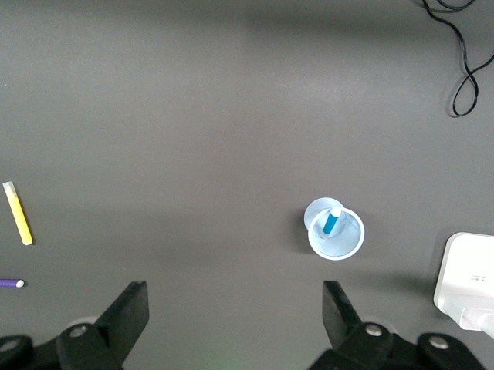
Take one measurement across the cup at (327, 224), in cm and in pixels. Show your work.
Physical size ≈ 11.7 cm
Edge pixels: (309, 206), (354, 252)
Size in the image = √((354 - 309)² + (252 - 206)²) = 64 px
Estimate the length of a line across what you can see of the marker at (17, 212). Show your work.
Physical size ≈ 13.0 cm
Edge pixels: (7, 182), (28, 244)
Size in the image = √((28 - 7)² + (244 - 182)²) = 65 px
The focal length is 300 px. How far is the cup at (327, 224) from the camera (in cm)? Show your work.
Depth = focal length · physical size / size in the image = 300 · 11.7 / 64 = 54.8 cm
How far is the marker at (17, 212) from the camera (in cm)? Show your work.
Depth = focal length · physical size / size in the image = 300 · 13.0 / 65 = 60.0 cm
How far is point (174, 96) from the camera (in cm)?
54.7
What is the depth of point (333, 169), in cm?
56.1
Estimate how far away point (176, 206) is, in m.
0.585
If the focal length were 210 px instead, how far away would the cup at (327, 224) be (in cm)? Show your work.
Depth = focal length · physical size / size in the image = 210 · 11.7 / 64 = 38.4 cm
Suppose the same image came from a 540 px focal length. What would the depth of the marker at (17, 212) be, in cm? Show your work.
Depth = focal length · physical size / size in the image = 540 · 13.0 / 65 = 108.0 cm
